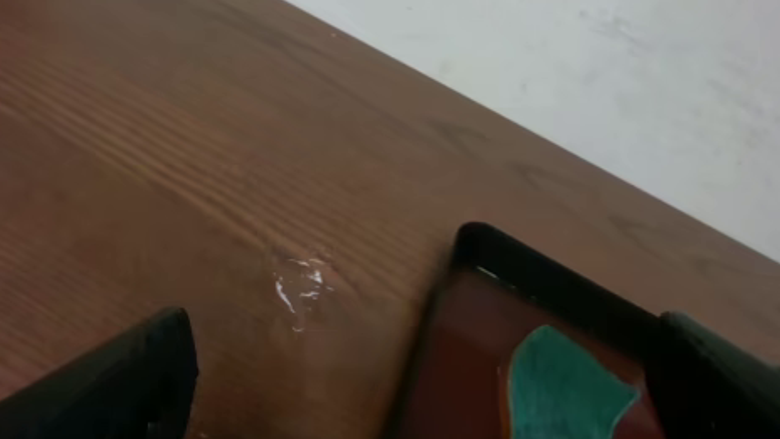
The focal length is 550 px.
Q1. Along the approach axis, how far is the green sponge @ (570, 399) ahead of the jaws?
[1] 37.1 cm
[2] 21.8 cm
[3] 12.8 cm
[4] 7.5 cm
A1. [3]

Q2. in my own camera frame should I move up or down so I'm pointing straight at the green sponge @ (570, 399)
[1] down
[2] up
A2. [1]

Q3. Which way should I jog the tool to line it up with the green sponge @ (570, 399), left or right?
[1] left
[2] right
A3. [2]

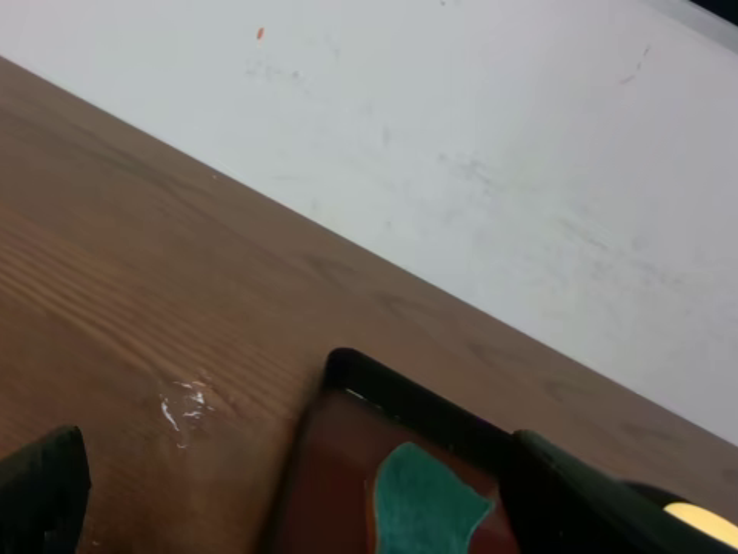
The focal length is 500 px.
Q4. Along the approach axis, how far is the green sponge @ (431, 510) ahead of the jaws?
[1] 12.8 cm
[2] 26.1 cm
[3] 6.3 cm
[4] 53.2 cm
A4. [1]

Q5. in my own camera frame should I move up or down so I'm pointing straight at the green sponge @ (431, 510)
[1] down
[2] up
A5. [1]

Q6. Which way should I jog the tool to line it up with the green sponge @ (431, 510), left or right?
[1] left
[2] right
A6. [2]

